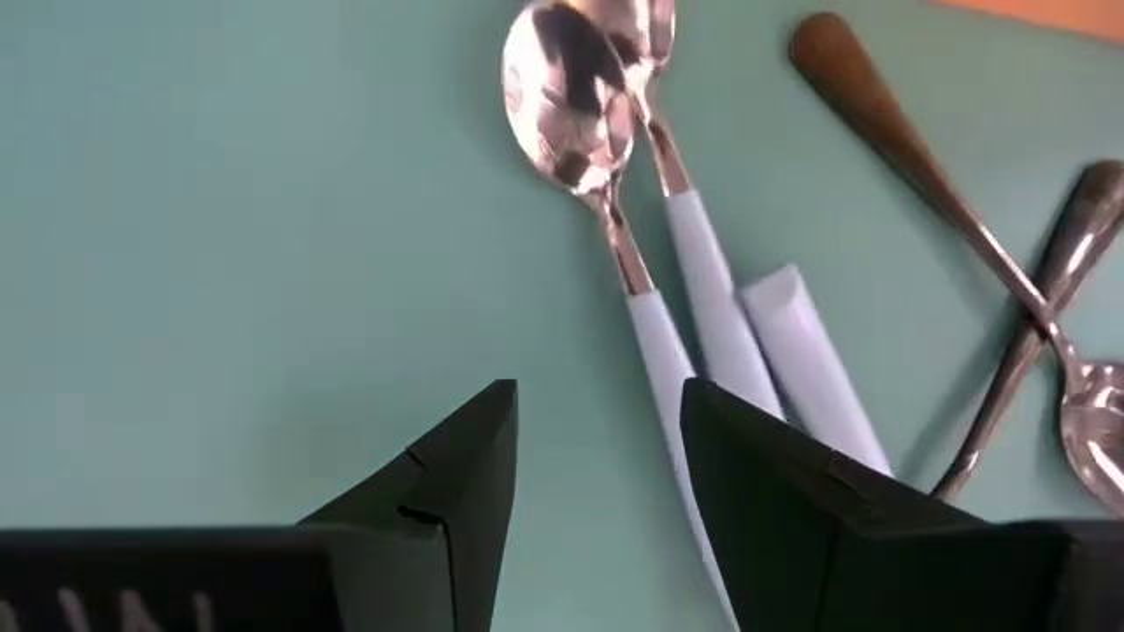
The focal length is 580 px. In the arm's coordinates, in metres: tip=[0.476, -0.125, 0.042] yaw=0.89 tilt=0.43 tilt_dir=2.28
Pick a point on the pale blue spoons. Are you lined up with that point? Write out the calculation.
Pale blue spoons: at (657, 339)
Spot straight below the gripper: (586, 396)
Error right in the image: about 0.016 m
Error up in the image: about 0.015 m
Image right, in the arm's axes = (cos(yaw), sin(yaw)) = (cos(0.89), sin(0.89)) = (0.629, 0.777)
Image up, in the arm's axes = (-sin(yaw), cos(yaw)) = (-0.777, 0.629)
Move = error right * image right + error up * image up = 0.016 * (0.629, 0.777) + 0.015 * (-0.777, 0.629) = (-0.002, 0.022) m
Goal = tip + move = (0.476, -0.125) + (-0.002, 0.022) = (0.474, -0.103) m
Distance to move = sqrt((-0.002)^2 + 0.022^2) = 0.022 m
Lined up (within 0.02 m)? 0.022 >= 0.02, so no
